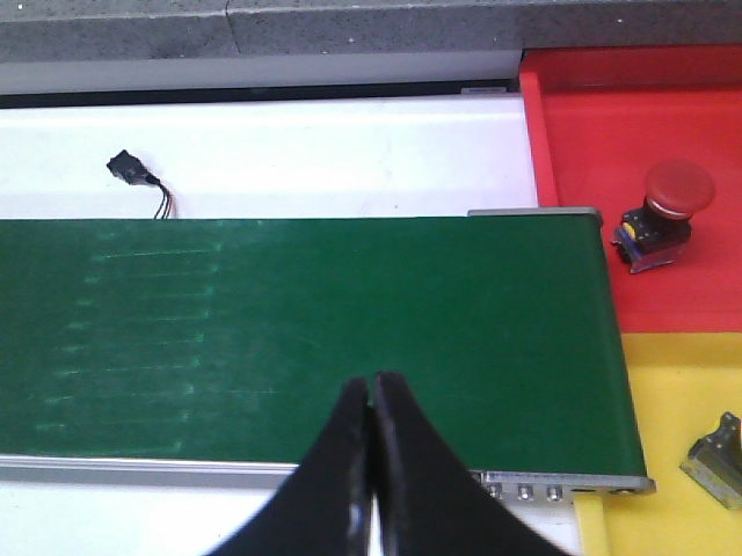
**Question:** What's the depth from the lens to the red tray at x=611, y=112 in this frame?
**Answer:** 45.4 cm

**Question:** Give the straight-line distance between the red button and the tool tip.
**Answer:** 28.1 cm

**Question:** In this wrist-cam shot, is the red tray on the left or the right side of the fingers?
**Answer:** Right

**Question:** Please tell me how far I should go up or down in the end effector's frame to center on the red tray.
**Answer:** Up by 2.5 cm

